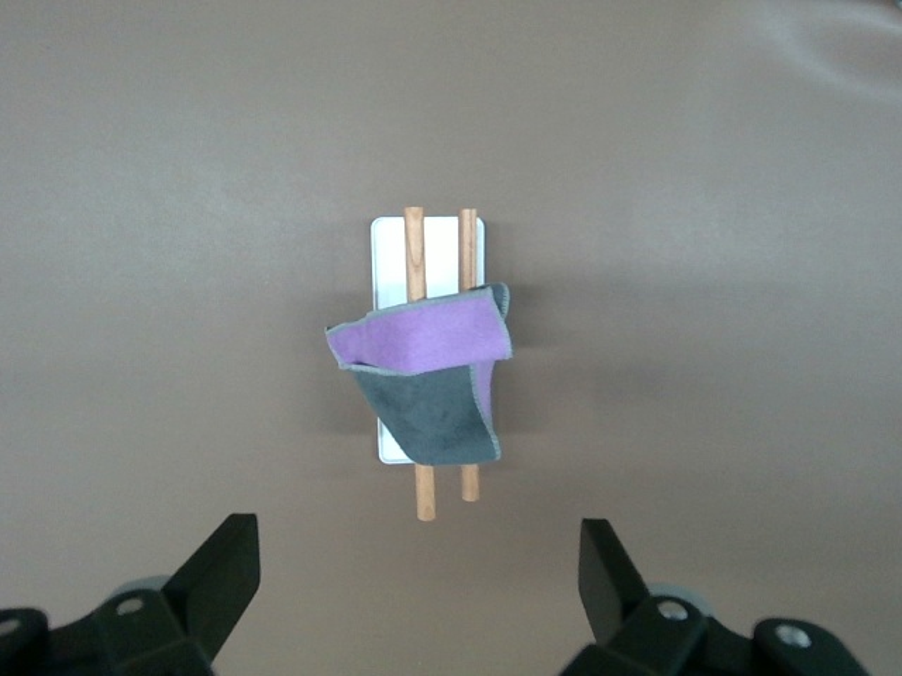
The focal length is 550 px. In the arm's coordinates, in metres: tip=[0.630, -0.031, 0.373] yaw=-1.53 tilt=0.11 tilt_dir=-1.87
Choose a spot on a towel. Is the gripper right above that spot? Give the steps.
Towel: pixel (423, 382)
Going straight down, the gripper lands at: (407, 387)
Gap right in the picture ~ 0.012 m
Gap up in the picture ~ 0.004 m
Picture right, in the arm's axes = (cos(yaw), sin(yaw)) = (cos(-1.53), sin(-1.53)) = (0.041, -0.999)
Picture up, in the arm's axes = (-sin(yaw), cos(yaw)) = (0.999, 0.041)
Move = gap right * picture right + gap up * picture up = 0.012 * (0.041, -0.999) + 0.004 * (0.999, 0.041) = (0.004, -0.012) m
Goal = tip + move = (0.630, -0.031) + (0.004, -0.012) = (0.634, -0.043) m
Length of the move = sqrt(0.004**2 + (-0.012)**2) = 0.013 m
Lined up (within 0.02 m)? 0.013 < 0.02, so yes
